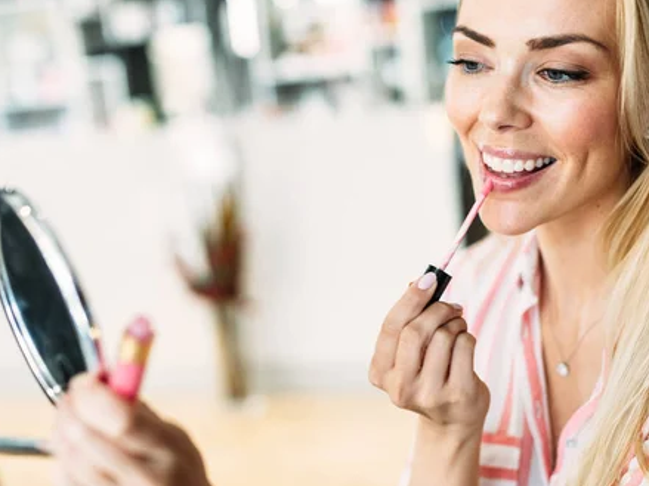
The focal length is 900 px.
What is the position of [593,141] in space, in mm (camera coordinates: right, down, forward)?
(266, -101, 884)

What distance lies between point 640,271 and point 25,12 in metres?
5.07

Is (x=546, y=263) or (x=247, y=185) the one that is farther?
(x=247, y=185)

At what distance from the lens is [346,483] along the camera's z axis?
2528 mm

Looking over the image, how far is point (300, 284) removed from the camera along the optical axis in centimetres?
320

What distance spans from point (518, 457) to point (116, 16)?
465cm

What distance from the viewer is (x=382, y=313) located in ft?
10.5

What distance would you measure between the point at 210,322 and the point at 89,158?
75 cm

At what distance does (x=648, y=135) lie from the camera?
0.88m

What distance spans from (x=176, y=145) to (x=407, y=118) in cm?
83

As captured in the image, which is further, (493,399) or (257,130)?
(257,130)

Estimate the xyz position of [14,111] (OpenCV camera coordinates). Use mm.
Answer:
(-1867, -792, 5518)

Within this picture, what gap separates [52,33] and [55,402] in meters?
5.21

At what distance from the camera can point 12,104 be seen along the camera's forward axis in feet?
17.9

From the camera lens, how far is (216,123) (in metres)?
3.18

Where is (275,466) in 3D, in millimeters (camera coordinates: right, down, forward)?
(-146, 668, 2700)

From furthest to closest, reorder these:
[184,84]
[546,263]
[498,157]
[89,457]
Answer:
[184,84] > [546,263] > [498,157] > [89,457]

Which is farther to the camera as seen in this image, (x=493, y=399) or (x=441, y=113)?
(x=441, y=113)

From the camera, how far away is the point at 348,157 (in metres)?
3.10

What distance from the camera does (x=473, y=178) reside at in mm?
983

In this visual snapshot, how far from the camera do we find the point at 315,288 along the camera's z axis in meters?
3.20

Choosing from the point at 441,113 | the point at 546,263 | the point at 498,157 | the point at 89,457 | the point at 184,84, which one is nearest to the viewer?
the point at 89,457

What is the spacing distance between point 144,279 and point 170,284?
11cm
